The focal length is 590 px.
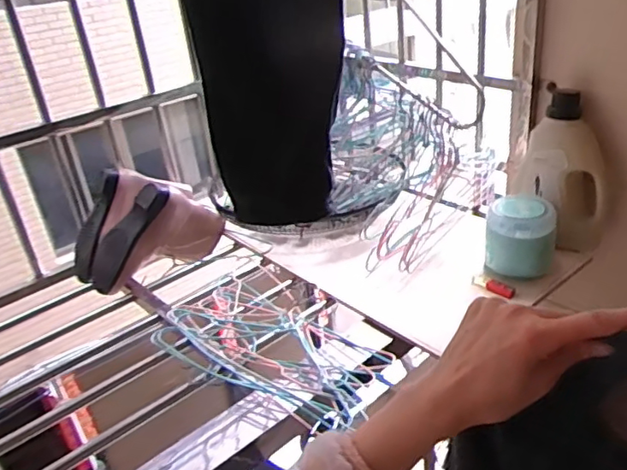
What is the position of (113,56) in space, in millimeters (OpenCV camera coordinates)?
(-382, -341, 1145)

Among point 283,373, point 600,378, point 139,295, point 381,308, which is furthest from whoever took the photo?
point 139,295

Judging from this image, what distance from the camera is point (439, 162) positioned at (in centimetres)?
114.4

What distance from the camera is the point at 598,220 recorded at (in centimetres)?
106.3

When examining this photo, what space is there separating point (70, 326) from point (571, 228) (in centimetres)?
94.5

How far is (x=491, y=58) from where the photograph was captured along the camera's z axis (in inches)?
45.26

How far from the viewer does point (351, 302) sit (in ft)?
3.365

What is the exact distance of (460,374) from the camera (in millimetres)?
414

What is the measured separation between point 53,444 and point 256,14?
677 millimetres

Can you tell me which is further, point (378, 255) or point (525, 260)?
point (378, 255)

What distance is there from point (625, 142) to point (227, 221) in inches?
32.61

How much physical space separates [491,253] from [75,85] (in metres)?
0.821

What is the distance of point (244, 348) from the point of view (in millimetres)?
947

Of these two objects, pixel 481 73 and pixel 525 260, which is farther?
pixel 481 73

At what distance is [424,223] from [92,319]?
25.47 inches

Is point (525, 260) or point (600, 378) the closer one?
point (600, 378)

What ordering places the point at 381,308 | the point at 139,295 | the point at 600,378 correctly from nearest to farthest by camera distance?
the point at 600,378 < the point at 381,308 < the point at 139,295

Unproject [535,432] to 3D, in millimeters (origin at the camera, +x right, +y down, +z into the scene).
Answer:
(170, 151, 438)

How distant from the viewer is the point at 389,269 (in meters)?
1.066

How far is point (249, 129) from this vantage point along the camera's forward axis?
2.720 ft

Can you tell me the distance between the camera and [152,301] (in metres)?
1.107

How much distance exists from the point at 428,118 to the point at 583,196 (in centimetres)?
32.8

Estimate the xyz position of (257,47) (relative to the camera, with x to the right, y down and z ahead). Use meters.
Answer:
(-0.077, -0.257, 0.806)
